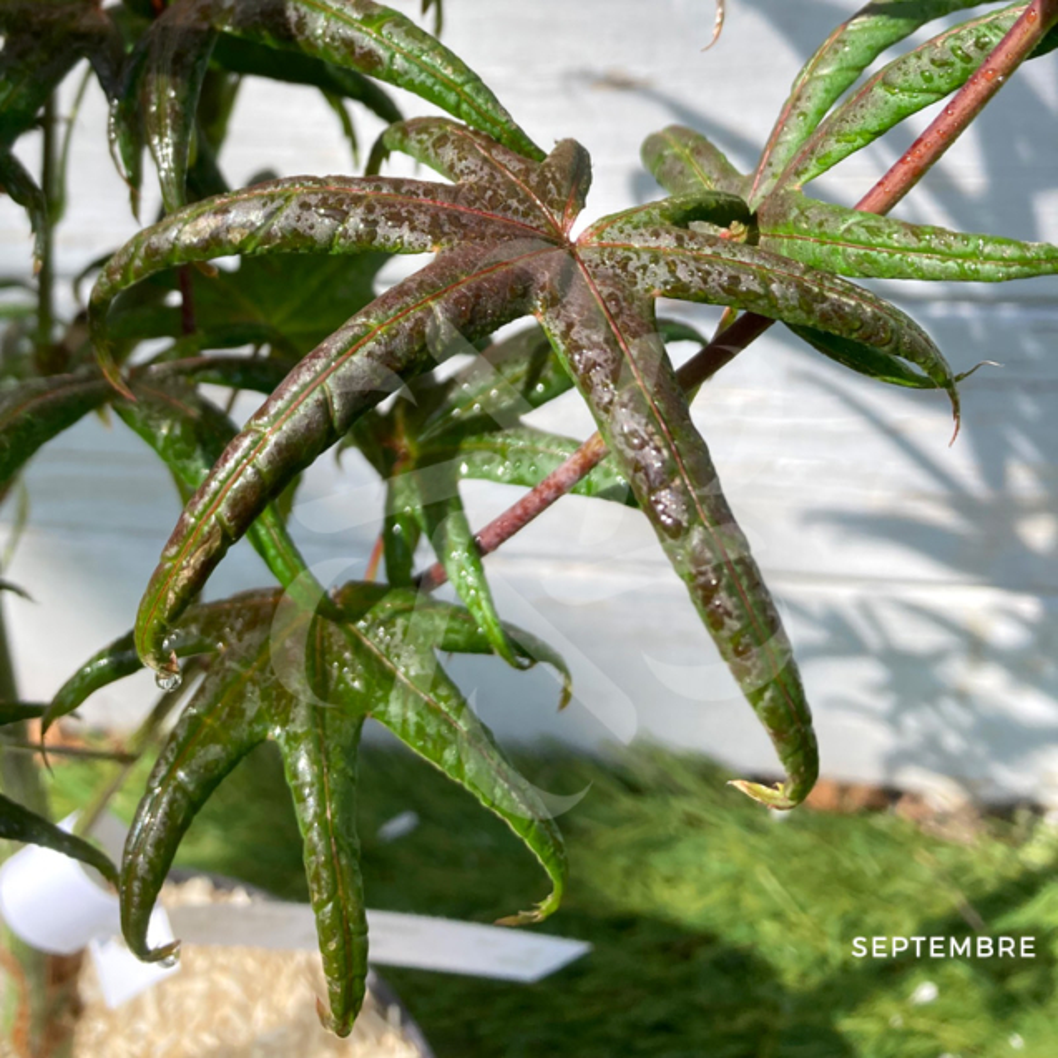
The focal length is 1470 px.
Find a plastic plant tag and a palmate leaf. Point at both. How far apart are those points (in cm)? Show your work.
Plastic plant tag: pixel (387, 939), depth: about 33.4 cm
Palmate leaf: pixel (470, 304), depth: about 20.3 cm
Gap across the image: about 12.6 cm
Depth gap = 33.4 - 20.3 = 13.1 cm
Total distance = sqrt(gap across the image^2 + depth gap^2) = sqrt(12.6^2 + 13.1^2) = 18.2 cm
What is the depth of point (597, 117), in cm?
45.3
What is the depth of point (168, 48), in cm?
24.9
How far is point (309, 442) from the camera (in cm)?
19.6
